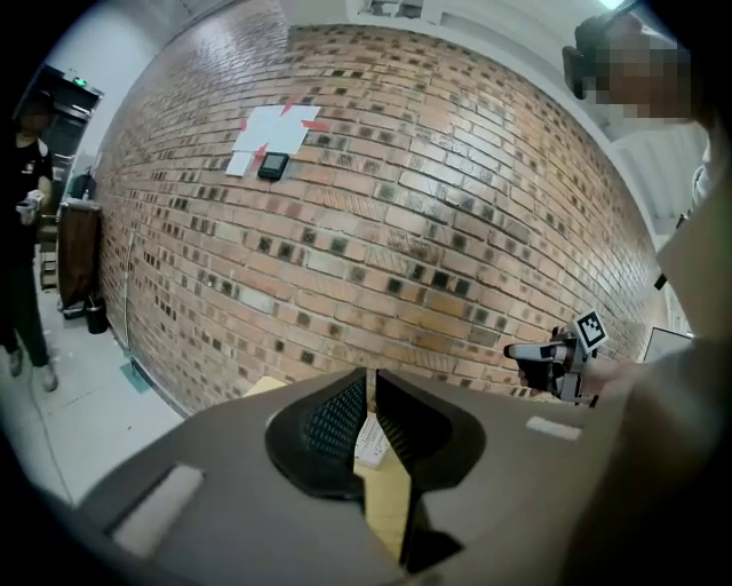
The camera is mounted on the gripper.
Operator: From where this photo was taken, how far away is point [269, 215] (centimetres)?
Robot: 46.9 centimetres
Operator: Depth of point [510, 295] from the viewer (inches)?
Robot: 18.6 inches
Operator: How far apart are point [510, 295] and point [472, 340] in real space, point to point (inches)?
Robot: 7.7 inches
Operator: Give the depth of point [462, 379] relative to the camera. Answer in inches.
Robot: 20.1 inches
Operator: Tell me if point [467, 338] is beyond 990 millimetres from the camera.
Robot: no
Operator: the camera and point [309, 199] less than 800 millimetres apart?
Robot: yes
